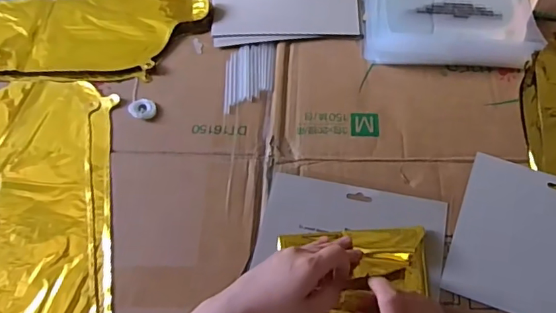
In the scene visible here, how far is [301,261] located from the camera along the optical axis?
427 mm

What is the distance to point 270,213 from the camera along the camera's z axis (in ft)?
1.747

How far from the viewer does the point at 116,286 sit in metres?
0.511

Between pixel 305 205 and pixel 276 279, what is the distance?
12.8cm

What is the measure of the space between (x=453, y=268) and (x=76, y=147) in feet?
1.460

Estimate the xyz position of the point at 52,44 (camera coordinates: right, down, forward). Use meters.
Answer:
(-0.288, -0.146, 0.673)

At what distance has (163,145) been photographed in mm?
588

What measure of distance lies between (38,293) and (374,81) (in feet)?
1.432

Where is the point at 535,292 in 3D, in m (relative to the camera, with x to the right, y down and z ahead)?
(0.267, 0.141, 0.471)

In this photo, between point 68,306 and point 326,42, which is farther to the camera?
point 326,42

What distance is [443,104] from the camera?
58.7 centimetres

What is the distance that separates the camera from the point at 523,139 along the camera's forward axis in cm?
54.4

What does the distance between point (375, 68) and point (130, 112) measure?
30.6cm

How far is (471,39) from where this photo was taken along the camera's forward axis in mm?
611

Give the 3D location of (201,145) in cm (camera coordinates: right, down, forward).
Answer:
(-8.7, -1.3, 58.5)

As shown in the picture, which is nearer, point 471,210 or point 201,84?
point 471,210

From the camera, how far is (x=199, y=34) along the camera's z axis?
66.4 centimetres

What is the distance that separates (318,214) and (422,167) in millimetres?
132

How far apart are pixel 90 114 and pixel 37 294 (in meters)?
0.213

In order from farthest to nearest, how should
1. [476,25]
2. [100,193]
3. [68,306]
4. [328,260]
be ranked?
1. [476,25]
2. [100,193]
3. [68,306]
4. [328,260]

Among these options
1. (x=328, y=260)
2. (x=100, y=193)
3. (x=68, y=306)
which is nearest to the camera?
(x=328, y=260)

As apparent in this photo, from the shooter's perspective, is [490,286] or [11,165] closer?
[490,286]

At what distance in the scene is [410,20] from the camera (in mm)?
625
